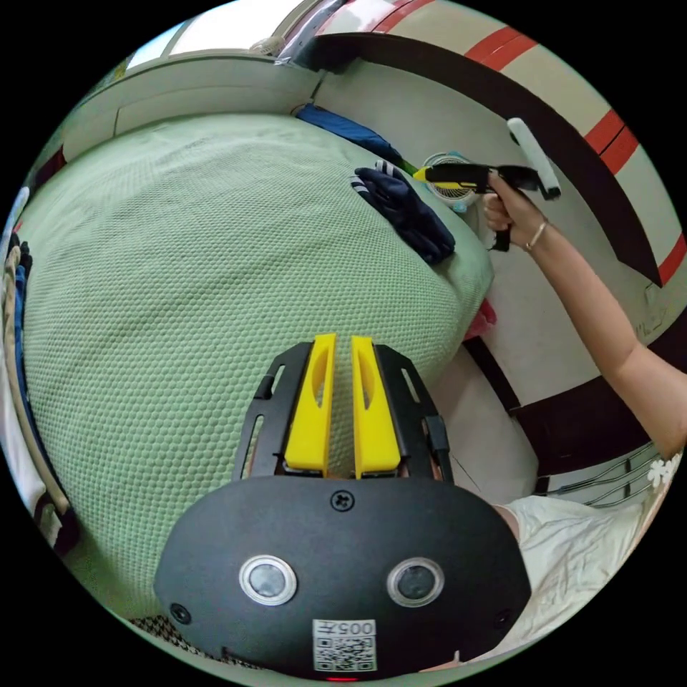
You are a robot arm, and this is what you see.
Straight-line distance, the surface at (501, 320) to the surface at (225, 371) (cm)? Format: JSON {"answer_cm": 151.0}
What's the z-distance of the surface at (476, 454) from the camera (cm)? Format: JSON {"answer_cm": 107.8}
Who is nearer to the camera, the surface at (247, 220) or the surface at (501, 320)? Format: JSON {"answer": "surface at (247, 220)"}
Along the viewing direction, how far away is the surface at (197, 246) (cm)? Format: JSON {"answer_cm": 18.7}
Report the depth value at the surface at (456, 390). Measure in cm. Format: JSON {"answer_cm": 117.8}
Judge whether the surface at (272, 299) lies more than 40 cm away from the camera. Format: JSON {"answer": false}
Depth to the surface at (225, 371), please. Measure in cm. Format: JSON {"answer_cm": 16.4}
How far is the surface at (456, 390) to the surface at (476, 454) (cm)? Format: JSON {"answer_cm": 48.3}
